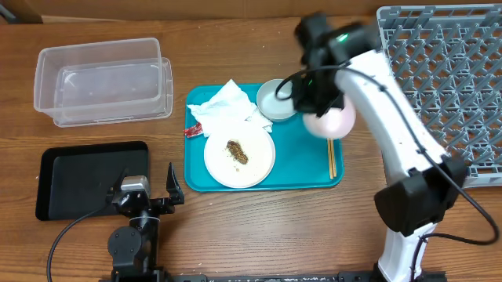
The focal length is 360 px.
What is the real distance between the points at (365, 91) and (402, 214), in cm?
17.2
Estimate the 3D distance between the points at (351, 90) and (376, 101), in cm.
5.3
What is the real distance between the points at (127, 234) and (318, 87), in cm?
41.1
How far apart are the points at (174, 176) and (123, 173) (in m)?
0.11
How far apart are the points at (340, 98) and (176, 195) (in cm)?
37.3
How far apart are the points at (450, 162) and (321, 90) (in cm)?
24.6
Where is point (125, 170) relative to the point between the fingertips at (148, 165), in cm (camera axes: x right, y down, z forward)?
-4.8, 1.0, -0.7
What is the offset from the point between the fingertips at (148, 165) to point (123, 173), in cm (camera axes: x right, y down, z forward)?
-4.8, 1.5, -1.6
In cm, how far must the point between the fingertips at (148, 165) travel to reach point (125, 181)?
6.0
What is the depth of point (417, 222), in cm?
50.4
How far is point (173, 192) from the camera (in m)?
0.71
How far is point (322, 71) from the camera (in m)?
0.55
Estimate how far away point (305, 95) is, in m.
0.68
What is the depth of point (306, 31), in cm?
60.5
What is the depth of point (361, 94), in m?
0.51
